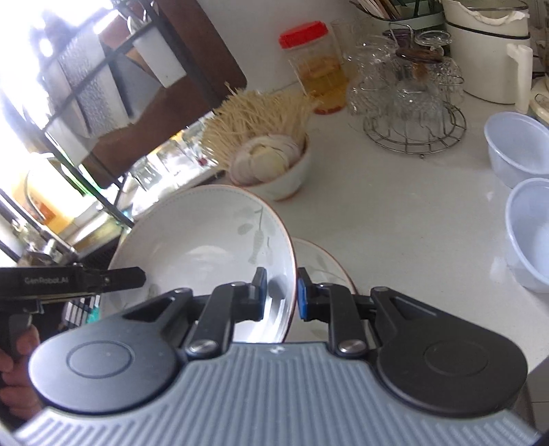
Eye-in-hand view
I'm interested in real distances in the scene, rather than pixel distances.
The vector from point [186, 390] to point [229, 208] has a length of 14.9 cm.
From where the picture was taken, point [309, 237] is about 29.5 cm away.
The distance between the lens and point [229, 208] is 18.3 cm.
